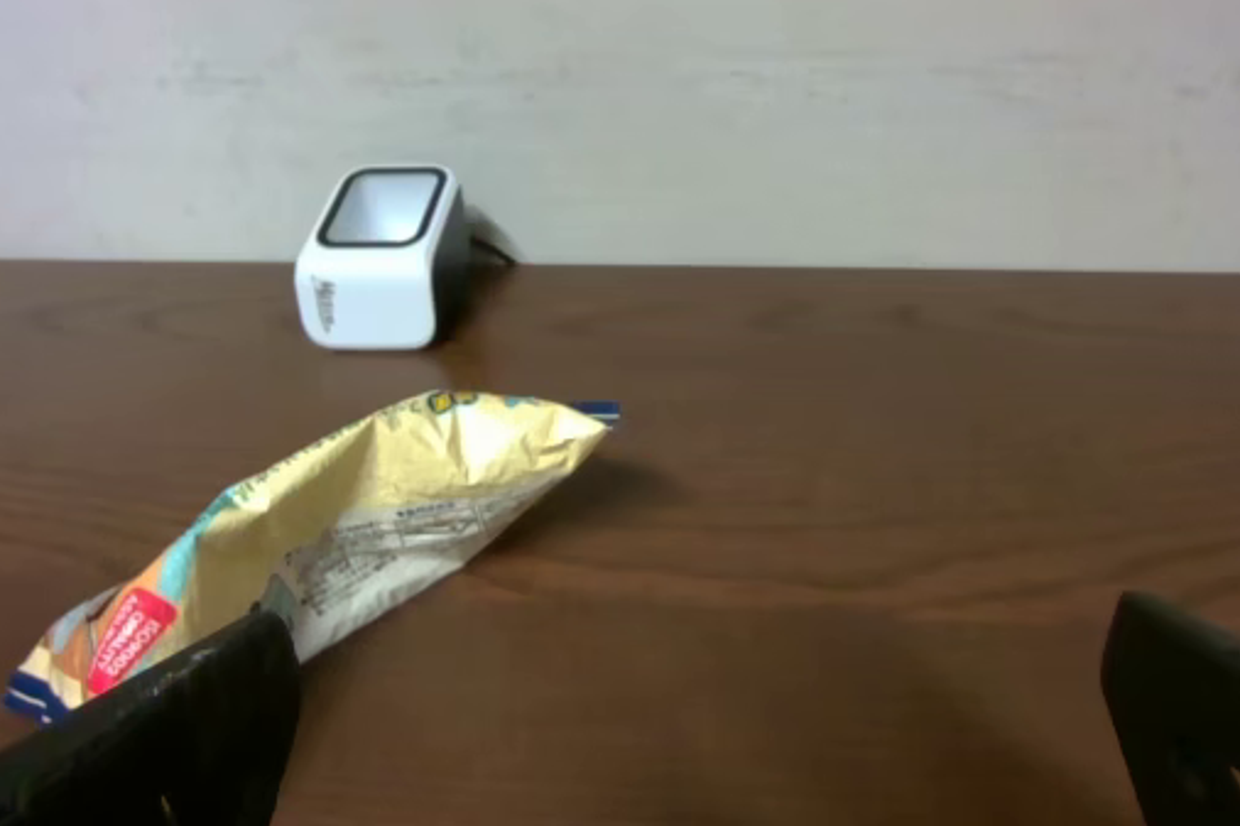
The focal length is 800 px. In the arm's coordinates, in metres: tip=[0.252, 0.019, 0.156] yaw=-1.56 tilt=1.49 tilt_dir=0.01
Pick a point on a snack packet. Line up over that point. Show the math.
Snack packet: at (329, 538)
Going straight down, the gripper lands: below the picture
Error right in the picture ~ -0.130 m
Error up in the picture ~ 0.152 m
Picture right, in the arm's axes = (cos(yaw), sin(yaw)) = (cos(-1.56), sin(-1.56)) = (0.011, -1.000)
Picture up, in the arm's axes = (-sin(yaw), cos(yaw)) = (1.000, 0.011)
Move = error right * picture right + error up * picture up = -0.130 * (0.011, -1.000) + 0.152 * (1.000, 0.011) = (0.151, 0.132) m
Goal = tip + move = (0.252, 0.019) + (0.151, 0.132) = (0.403, 0.151) m
Distance to move = sqrt(0.151**2 + 0.132**2) = 0.201 m
Lined up to begin with (within 0.02 m)? 0.201 >= 0.02, so no
